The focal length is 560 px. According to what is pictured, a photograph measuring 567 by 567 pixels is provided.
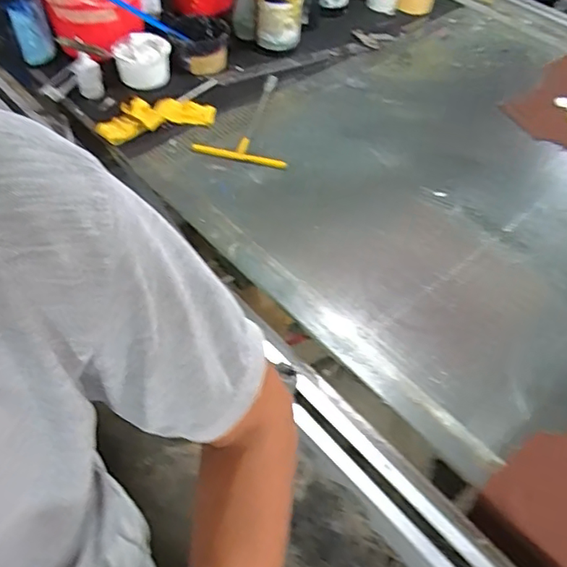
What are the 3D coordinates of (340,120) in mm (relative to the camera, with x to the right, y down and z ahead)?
(112, -322, 1099)

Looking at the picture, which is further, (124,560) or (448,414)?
(448,414)

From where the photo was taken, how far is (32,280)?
23.3cm

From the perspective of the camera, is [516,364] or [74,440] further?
[516,364]

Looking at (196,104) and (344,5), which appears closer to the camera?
(196,104)

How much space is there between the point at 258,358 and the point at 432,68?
3.390 ft

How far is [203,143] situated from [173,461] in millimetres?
835

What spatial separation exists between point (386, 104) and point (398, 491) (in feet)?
2.613

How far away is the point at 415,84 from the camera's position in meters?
1.197

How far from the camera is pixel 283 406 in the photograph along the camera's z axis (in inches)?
17.12

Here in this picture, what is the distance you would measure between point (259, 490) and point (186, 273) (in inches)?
6.75

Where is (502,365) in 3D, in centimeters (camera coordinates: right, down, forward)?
(30.9, 11.6, 78.7)

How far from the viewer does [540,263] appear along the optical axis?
916mm

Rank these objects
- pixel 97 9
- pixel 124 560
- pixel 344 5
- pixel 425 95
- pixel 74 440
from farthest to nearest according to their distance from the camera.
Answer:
pixel 344 5
pixel 425 95
pixel 97 9
pixel 124 560
pixel 74 440

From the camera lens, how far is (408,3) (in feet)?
4.439

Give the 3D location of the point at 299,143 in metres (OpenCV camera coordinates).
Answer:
(0.030, -0.260, 1.033)

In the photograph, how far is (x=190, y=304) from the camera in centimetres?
32.1

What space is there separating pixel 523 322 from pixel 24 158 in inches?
30.50

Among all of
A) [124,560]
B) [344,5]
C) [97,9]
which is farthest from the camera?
[344,5]

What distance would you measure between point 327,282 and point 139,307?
23.35 inches

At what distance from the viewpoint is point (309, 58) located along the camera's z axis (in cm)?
124.3

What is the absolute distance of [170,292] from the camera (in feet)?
0.995

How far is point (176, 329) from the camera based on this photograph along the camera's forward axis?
0.312 m
